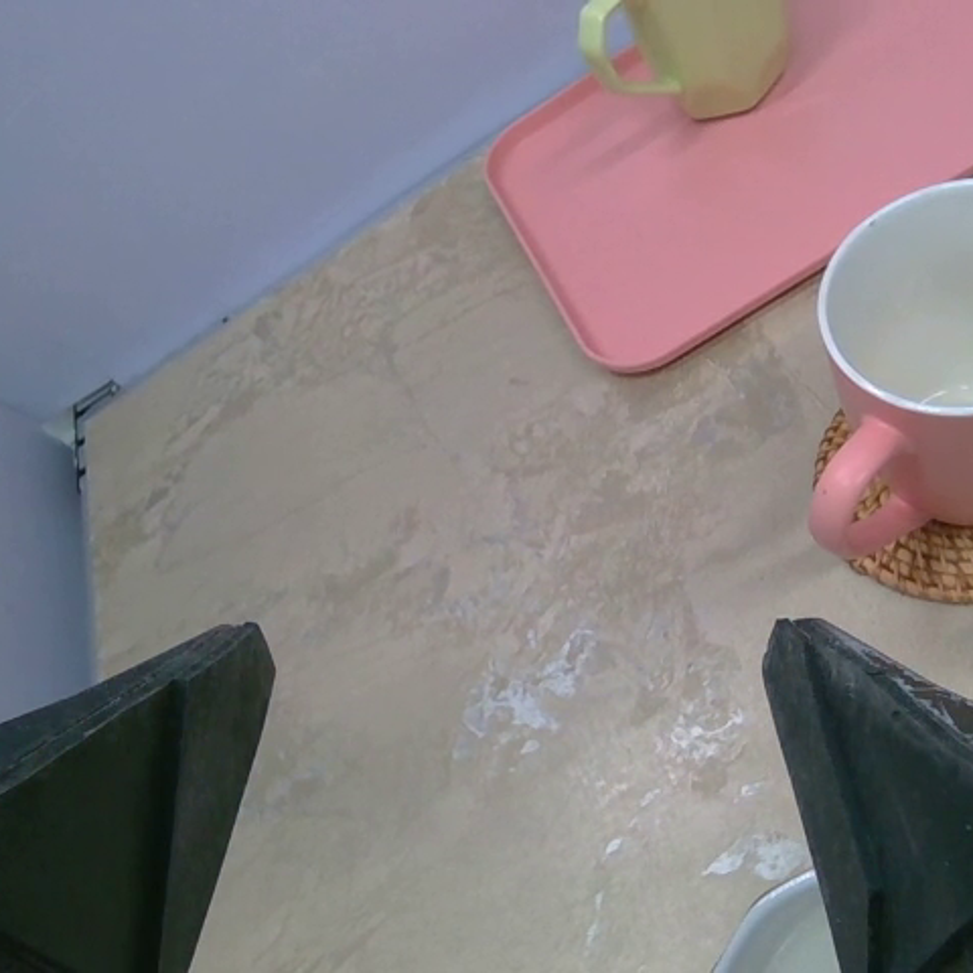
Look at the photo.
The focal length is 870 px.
Judging by the camera image, is 'the gripper is not to the right of the pale yellow cup' true or false?
true
For someone behind the camera facing the same way, is the pale yellow cup on their right-hand side?
yes
